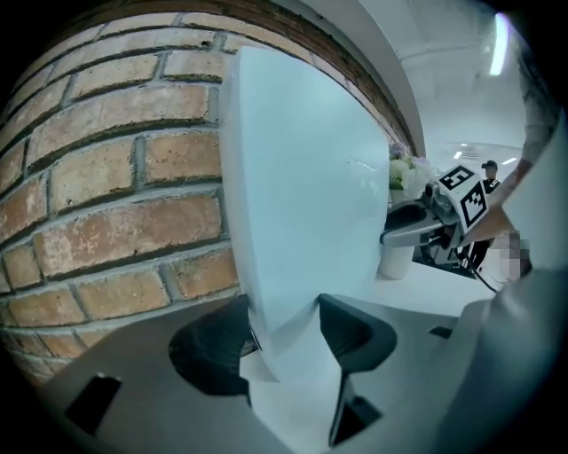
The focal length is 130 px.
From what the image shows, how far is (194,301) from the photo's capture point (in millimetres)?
119

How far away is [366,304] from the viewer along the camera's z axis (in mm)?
62

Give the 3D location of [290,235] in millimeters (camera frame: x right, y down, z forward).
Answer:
(4, 4, 82)

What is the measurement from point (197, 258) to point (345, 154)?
0.168 metres

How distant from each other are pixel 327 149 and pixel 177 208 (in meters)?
0.136

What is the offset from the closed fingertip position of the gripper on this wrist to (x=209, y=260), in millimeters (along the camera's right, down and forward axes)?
(-84, -21, 15)

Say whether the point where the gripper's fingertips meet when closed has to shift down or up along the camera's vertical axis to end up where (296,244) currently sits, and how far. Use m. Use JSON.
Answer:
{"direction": "up", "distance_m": 0.043}

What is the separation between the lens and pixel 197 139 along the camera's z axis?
0.101 m

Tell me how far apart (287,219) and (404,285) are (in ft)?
1.292

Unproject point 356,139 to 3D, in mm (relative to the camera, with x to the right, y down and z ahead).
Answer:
(69, -85, 106)

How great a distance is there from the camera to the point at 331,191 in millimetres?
97

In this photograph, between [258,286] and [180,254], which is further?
[180,254]

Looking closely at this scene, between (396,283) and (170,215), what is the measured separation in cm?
46.4

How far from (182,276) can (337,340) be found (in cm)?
14.3

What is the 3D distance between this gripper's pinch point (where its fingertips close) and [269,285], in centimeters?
4.0

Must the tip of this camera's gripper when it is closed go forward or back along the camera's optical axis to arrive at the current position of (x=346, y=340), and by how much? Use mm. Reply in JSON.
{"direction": "back", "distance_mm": 53}

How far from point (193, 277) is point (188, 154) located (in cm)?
11.9

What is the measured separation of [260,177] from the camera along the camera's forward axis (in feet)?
0.214

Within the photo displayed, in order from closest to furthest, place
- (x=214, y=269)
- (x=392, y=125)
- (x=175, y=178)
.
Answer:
(x=175, y=178), (x=214, y=269), (x=392, y=125)

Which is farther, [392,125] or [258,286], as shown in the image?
[392,125]

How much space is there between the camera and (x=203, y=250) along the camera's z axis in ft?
0.396

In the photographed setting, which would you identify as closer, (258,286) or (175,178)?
(258,286)

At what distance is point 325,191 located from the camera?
94mm

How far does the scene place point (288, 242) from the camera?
0.268ft

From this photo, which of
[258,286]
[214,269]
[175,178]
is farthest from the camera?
[214,269]

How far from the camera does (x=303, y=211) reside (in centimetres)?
8.5

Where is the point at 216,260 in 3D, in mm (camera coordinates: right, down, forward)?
(-71, 33, 129)
